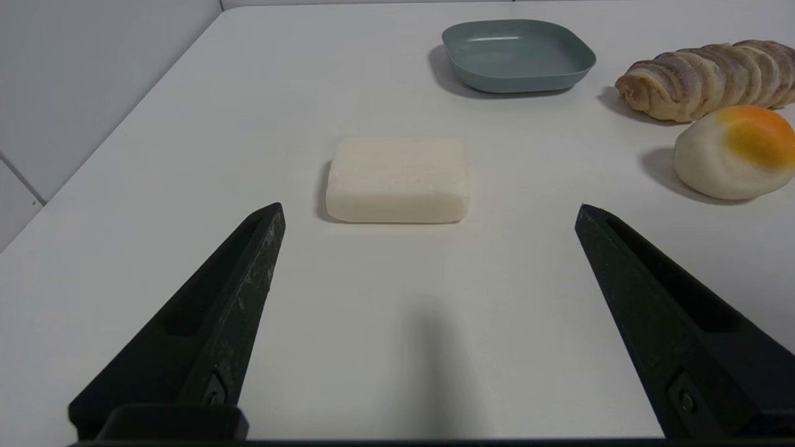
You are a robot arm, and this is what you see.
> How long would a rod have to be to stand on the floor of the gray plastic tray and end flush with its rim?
About 20 mm.
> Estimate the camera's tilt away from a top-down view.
About 45 deg.
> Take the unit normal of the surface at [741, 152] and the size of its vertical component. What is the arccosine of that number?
About 50 deg.
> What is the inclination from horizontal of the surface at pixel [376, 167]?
About 3 deg.
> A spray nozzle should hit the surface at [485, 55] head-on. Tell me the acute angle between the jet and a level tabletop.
About 82 deg.
